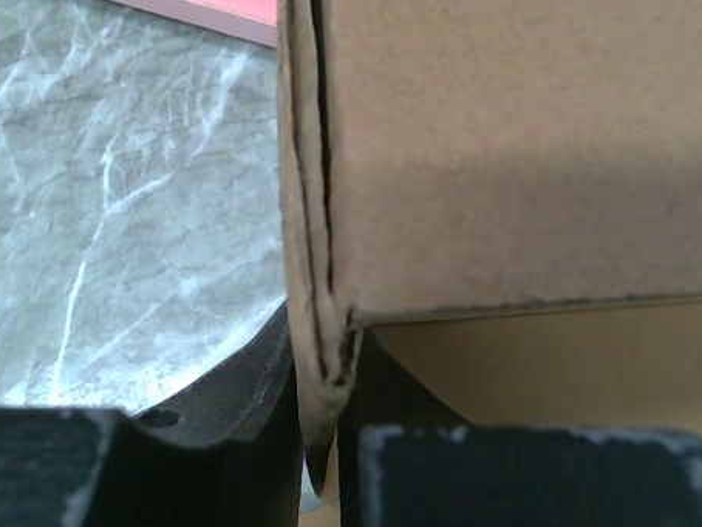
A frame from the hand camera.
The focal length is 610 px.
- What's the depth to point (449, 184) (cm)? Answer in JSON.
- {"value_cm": 7}
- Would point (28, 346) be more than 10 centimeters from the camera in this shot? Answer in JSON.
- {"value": true}
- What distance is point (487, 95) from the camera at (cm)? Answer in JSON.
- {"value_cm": 7}
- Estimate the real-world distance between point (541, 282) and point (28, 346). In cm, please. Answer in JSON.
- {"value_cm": 21}
